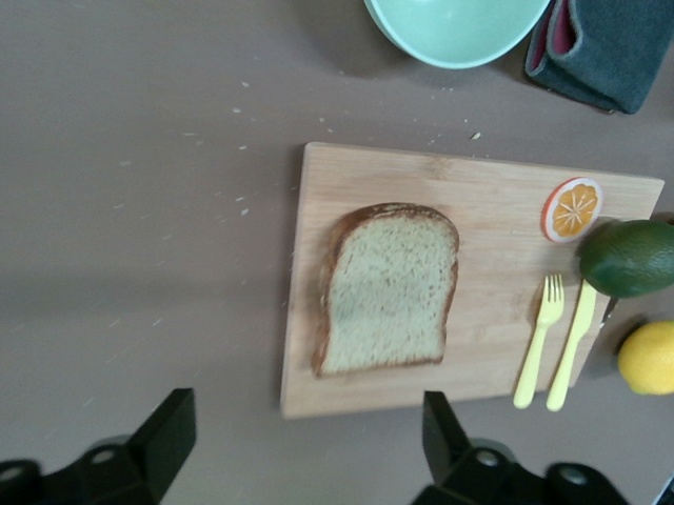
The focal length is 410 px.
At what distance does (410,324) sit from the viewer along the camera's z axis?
33.7 centimetres

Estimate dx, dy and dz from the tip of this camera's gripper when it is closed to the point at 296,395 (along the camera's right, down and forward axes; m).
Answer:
(-0.027, 0.063, 0.190)

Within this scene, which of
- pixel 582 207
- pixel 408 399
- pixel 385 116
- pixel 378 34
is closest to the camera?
pixel 378 34

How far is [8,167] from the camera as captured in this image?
0.243 meters

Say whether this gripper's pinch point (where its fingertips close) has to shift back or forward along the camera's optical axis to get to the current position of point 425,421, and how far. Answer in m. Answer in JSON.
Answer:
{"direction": "back", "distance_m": 0.019}

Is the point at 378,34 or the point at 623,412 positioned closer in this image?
the point at 378,34

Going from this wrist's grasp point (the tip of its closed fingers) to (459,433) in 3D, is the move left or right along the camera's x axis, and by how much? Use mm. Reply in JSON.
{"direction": "right", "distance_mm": 46}

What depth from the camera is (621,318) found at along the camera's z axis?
17.48 inches

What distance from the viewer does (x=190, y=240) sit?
0.945ft

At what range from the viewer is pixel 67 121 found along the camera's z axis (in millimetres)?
241

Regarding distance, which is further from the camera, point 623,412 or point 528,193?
point 623,412

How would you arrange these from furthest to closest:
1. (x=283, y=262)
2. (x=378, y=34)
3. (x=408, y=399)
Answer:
1. (x=408, y=399)
2. (x=283, y=262)
3. (x=378, y=34)

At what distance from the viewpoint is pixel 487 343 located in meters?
0.389

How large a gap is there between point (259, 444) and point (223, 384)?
81 mm

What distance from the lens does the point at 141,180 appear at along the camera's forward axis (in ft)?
0.868

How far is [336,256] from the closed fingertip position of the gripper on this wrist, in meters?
0.142

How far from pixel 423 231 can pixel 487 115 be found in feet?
0.334

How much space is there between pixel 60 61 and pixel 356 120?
0.180 metres

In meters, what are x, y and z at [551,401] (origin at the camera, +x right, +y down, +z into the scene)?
(0.231, 0.161, 0.441)

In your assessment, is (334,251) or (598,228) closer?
(334,251)

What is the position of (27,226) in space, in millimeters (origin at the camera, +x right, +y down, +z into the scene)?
(-199, -18, 258)

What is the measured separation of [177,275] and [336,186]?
132 mm

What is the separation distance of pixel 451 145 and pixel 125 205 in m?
0.236

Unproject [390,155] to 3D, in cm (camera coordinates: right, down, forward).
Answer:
(3.6, -7.0, 29.0)

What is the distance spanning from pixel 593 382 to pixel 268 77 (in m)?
0.487

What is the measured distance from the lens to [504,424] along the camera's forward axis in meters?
0.464

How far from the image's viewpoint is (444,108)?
11.72 inches
